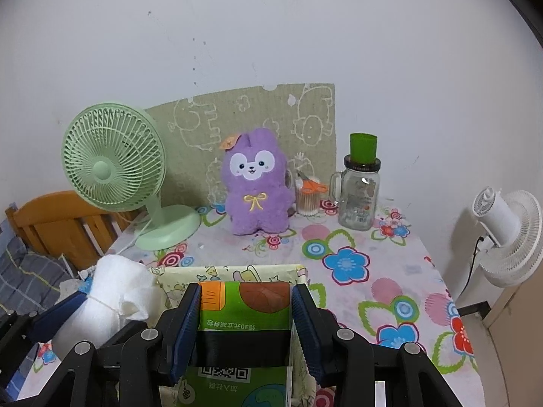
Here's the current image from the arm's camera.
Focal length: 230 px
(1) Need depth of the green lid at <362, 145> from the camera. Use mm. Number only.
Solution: 350
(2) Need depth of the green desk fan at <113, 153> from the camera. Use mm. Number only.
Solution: 316
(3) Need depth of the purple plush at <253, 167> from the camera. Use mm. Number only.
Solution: 441
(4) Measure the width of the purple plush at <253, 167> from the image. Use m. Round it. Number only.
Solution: 0.12
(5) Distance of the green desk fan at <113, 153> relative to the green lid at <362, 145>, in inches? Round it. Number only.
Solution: 17
